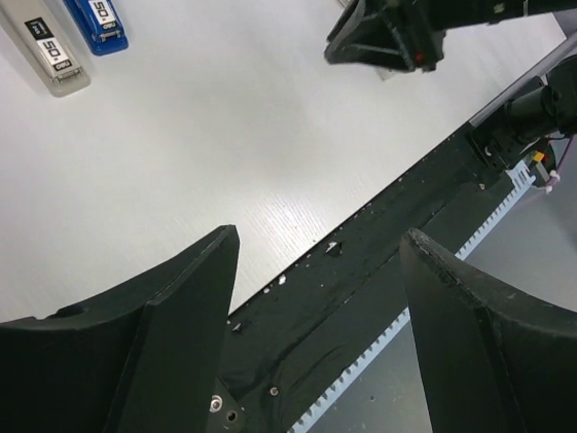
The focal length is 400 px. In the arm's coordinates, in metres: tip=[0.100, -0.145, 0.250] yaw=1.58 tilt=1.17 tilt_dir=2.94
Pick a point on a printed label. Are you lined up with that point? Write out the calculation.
Printed label: pixel (52, 51)
Where the gripper would land if lowered straight down: (204, 267)
Gap right in the picture: about -0.134 m
Gap up in the picture: about 0.158 m
Picture right, in the arm's axes = (cos(yaw), sin(yaw)) = (cos(1.58), sin(1.58)) = (-0.009, 1.000)
Picture up, in the arm's axes = (-sin(yaw), cos(yaw)) = (-1.000, -0.009)
Move = gap right * picture right + gap up * picture up = -0.134 * (-0.009, 1.000) + 0.158 * (-1.000, -0.009) = (-0.157, -0.135) m
New position = tip + move = (0.100, -0.145) + (-0.157, -0.135) = (-0.057, -0.280) m
Length of the move = sqrt((-0.157)^2 + (-0.135)^2) = 0.207 m
Lined up (within 0.02 m)? 0.207 >= 0.02, so no
